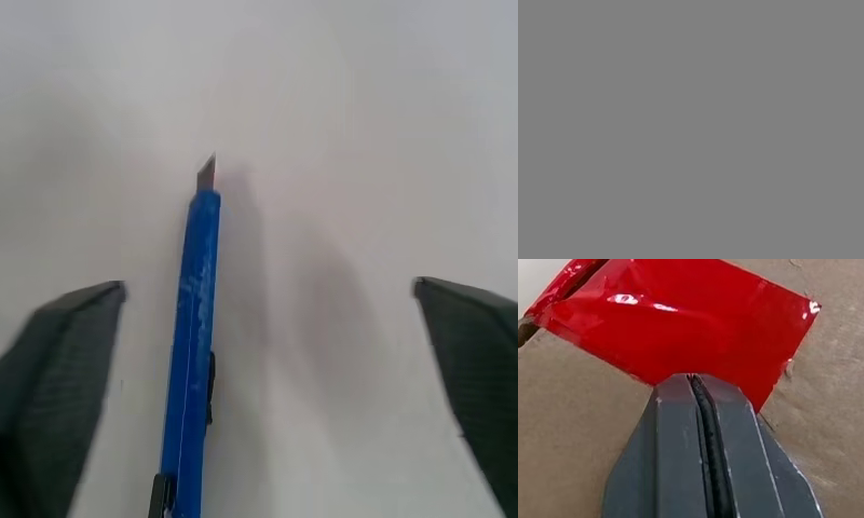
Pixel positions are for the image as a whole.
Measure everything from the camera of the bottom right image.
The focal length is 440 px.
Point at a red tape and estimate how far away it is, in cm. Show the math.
Position in the image: (673, 309)
Edge pixels: (589, 279), (785, 366)
Size in pixels = sqrt((785 - 589)^2 + (366 - 279)^2) = 214 px
True size ≈ 5.8 cm
Depth = focal length * true size / size in pixels = 440 * 5.8 / 214 = 11.9 cm
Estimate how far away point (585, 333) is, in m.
0.112
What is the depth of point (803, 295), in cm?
12.1
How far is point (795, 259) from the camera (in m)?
0.128
